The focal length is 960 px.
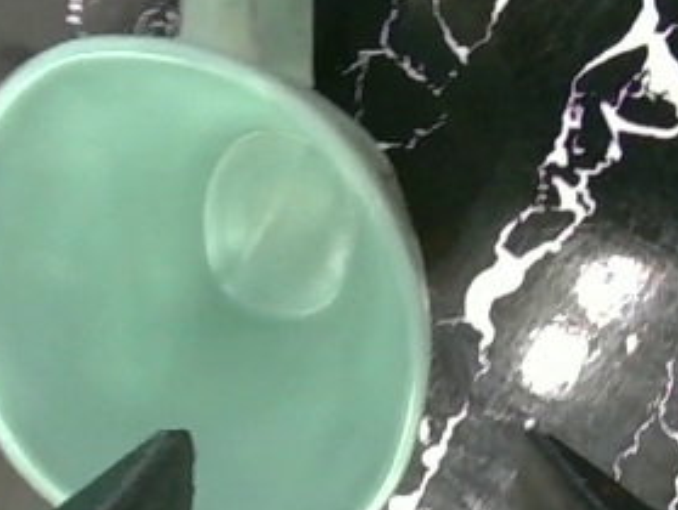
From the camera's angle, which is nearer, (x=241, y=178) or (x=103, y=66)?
(x=103, y=66)

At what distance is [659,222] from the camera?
0.187m

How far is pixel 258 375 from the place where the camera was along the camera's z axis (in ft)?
0.658

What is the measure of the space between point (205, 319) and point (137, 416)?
28 mm

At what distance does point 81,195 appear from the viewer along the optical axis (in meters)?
0.175

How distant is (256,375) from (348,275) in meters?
0.029

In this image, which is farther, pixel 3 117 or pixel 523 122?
pixel 523 122

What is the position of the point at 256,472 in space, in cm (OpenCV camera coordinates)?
(-1.6, 4.2, 18.2)

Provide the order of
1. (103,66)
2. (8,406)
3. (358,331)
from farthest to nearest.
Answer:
(358,331) > (8,406) > (103,66)

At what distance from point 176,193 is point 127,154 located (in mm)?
22

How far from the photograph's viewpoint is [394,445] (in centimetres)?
15.2

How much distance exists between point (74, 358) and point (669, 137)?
0.121m

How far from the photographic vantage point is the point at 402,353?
150mm

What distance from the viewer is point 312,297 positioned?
0.210 meters

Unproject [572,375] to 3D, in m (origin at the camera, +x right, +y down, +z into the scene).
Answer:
(0.051, 0.026, 0.204)

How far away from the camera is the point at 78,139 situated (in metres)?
0.166

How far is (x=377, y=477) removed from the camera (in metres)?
0.156

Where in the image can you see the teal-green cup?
(188, 326)
